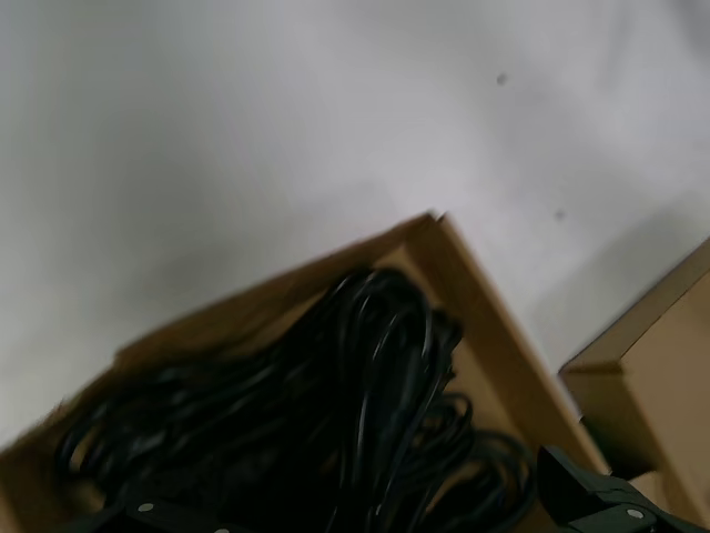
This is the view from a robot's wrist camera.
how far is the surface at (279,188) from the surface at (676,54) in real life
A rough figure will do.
47 cm
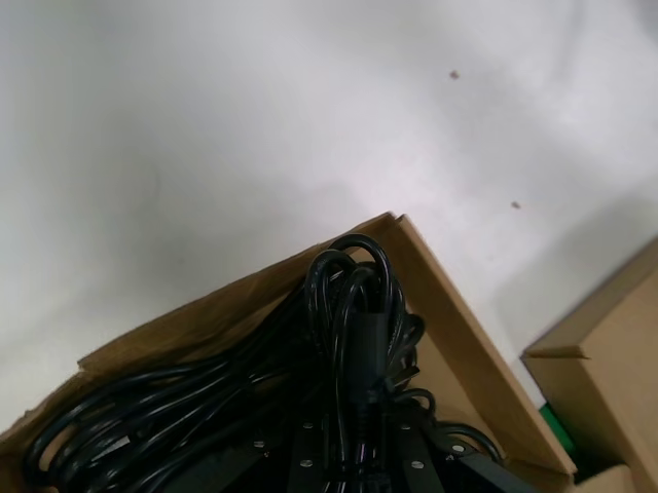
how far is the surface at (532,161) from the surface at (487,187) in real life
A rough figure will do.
6 cm
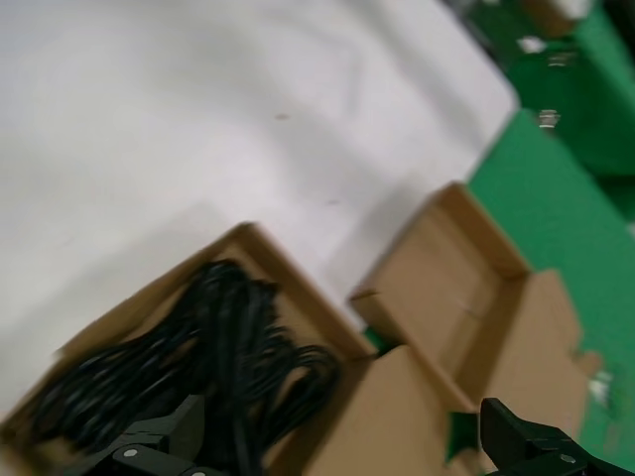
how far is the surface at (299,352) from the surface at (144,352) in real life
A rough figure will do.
14 cm
